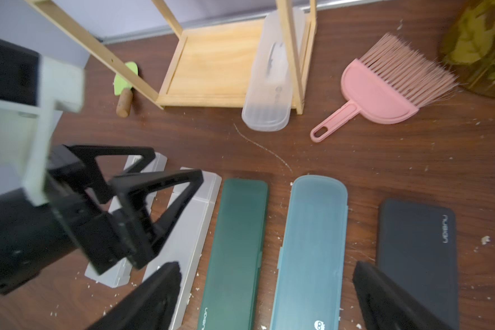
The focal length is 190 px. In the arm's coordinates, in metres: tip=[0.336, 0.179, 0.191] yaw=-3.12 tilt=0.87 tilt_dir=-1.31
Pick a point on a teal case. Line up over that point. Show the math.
Teal case: at (311, 253)
Spot straight below the gripper: (294, 257)
Gap right in the image ≈ 0.021 m
Gap up in the image ≈ 0.004 m
Image right, in the arm's axes = (cos(yaw), sin(yaw)) = (cos(-3.12), sin(-3.12)) = (-1.000, -0.022)
Image up, in the arm's axes = (-sin(yaw), cos(yaw)) = (0.022, -1.000)
Move = gap right · image right + gap up · image up = 0.021 · (-1.000, -0.022) + 0.004 · (0.022, -1.000) = (-0.021, -0.004) m
Goal = tip + move = (0.336, 0.179) + (-0.021, -0.004) = (0.315, 0.175) m
Length of the move = √((-0.021)² + (-0.004)²) = 0.021 m
Lined up already (within 0.02 m)? 0.021 ≥ 0.02, so no
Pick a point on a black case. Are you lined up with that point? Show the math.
Black case: at (416, 251)
Spot straight below the gripper: (294, 257)
Gap right in the image ≈ 0.133 m
Gap up in the image ≈ 0.007 m
Image right, in the arm's axes = (cos(yaw), sin(yaw)) = (cos(-3.12), sin(-3.12)) = (-1.000, -0.022)
Image up, in the arm's axes = (-sin(yaw), cos(yaw)) = (0.022, -1.000)
Move = gap right · image right + gap up · image up = 0.133 · (-1.000, -0.022) + 0.007 · (0.022, -1.000) = (-0.133, -0.010) m
Goal = tip + move = (0.336, 0.179) + (-0.133, -0.010) = (0.203, 0.169) m
Length of the move = √((-0.133)² + (-0.010)²) = 0.133 m
Lined up (within 0.02 m)? 0.133 ≥ 0.02, so no
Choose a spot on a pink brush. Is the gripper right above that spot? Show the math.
Pink brush: at (392, 82)
Spot straight below the gripper: (294, 257)
Gap right in the image ≈ 0.163 m
Gap up in the image ≈ 0.233 m
Image right, in the arm's axes = (cos(yaw), sin(yaw)) = (cos(-3.12), sin(-3.12)) = (-1.000, -0.022)
Image up, in the arm's axes = (-sin(yaw), cos(yaw)) = (0.022, -1.000)
Move = gap right · image right + gap up · image up = 0.163 · (-1.000, -0.022) + 0.233 · (0.022, -1.000) = (-0.158, -0.237) m
Goal = tip + move = (0.336, 0.179) + (-0.158, -0.237) = (0.178, -0.058) m
Length of the move = √((-0.158)² + (-0.237)²) = 0.285 m
Lined up (within 0.02 m)? 0.285 ≥ 0.02, so no
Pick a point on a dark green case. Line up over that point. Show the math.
Dark green case: at (229, 296)
Spot straight below the gripper: (294, 257)
Gap right in the image ≈ -0.086 m
Gap up in the image ≈ -0.045 m
Image right, in the arm's axes = (cos(yaw), sin(yaw)) = (cos(-3.12), sin(-3.12)) = (-1.000, -0.022)
Image up, in the arm's axes = (-sin(yaw), cos(yaw)) = (0.022, -1.000)
Move = gap right · image right + gap up · image up = -0.086 · (-1.000, -0.022) + (-0.045) · (0.022, -1.000) = (0.085, 0.047) m
Goal = tip + move = (0.336, 0.179) + (0.085, 0.047) = (0.421, 0.226) m
Length of the move = √(0.085² + 0.047²) = 0.097 m
Lined up already (within 0.02 m)? 0.097 ≥ 0.02, so no
